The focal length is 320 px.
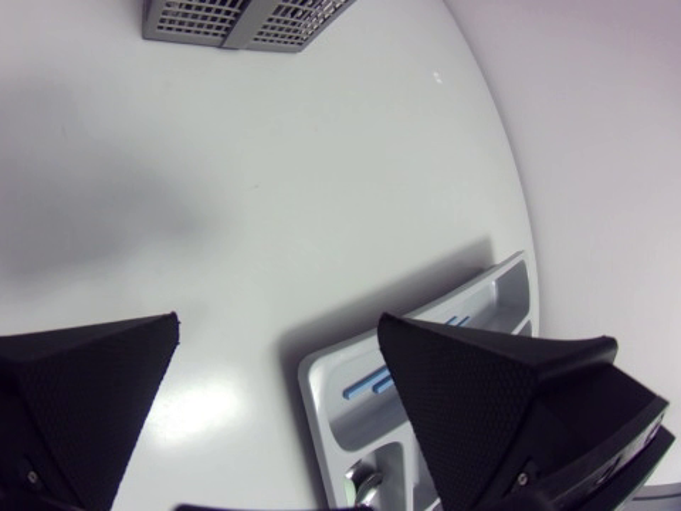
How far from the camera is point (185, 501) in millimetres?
152

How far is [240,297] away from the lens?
0.20 m

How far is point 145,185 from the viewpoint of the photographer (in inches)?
6.48

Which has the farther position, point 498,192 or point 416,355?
point 498,192

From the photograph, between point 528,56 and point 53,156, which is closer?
point 53,156

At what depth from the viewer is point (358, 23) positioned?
0.33m

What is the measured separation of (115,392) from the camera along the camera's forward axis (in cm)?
5.6

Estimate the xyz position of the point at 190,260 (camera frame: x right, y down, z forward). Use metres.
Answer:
(-0.090, 0.004, 0.180)

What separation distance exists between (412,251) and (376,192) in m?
0.07

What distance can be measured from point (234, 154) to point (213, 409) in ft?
0.56

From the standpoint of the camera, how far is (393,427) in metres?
0.23

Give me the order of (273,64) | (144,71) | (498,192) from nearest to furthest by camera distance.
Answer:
(144,71) → (273,64) → (498,192)

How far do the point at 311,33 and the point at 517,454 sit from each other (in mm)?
285

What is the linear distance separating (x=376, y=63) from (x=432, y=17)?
1.065 feet

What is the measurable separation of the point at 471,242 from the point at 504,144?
0.32 m

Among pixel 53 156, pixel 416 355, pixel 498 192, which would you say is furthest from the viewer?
pixel 498 192

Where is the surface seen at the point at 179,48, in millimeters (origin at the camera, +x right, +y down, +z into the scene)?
(-114, -155, 182)

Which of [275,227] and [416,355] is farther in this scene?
[275,227]

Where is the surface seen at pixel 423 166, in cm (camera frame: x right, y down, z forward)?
(9.7, -9.9, 35.1)

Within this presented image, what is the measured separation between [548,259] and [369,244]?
550mm

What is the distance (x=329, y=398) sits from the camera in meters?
0.23

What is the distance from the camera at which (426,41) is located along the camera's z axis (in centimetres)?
43.8

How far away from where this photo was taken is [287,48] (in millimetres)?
235
